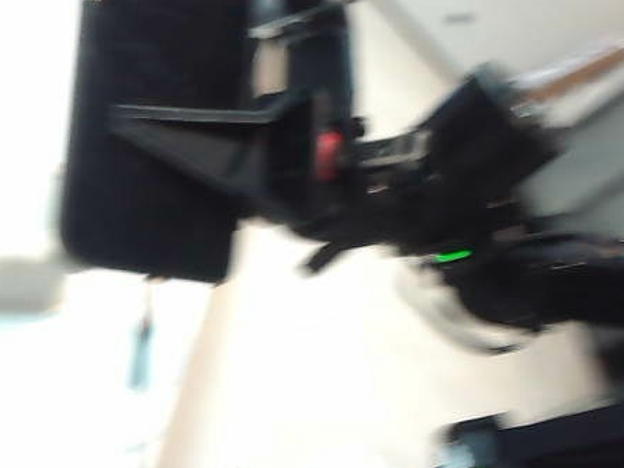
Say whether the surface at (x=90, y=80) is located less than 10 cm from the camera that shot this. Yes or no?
no
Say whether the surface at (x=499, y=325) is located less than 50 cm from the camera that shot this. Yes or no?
yes
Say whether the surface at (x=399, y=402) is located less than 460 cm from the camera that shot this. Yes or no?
yes
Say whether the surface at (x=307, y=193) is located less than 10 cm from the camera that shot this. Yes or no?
no
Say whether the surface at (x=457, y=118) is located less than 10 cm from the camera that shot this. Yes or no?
no
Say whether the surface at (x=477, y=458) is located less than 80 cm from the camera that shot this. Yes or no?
yes
